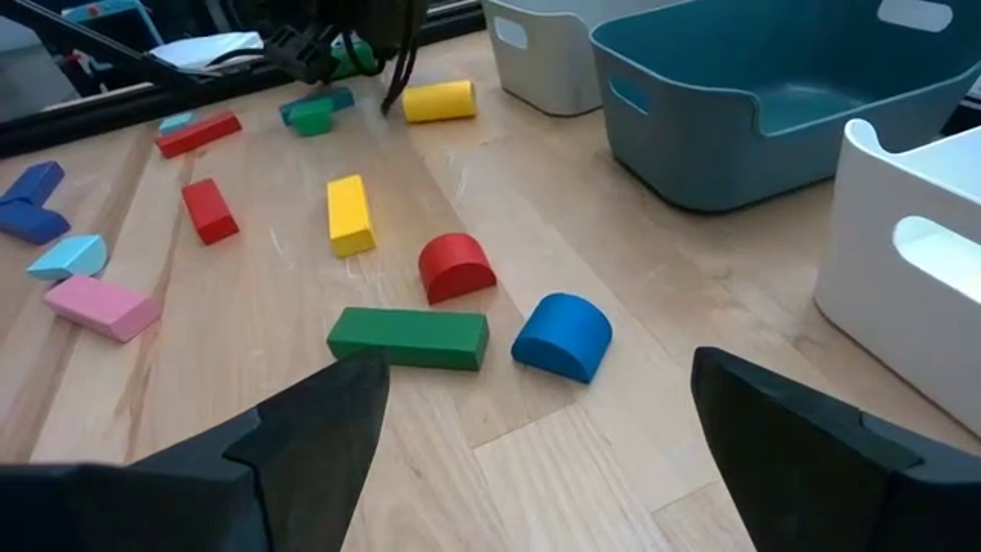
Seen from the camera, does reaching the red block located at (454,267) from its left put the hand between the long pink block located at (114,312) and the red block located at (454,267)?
Yes.
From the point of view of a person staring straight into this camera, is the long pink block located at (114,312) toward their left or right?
Right.
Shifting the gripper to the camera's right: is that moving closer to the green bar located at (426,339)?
No.
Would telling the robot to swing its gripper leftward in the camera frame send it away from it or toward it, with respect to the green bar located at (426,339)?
Toward it.
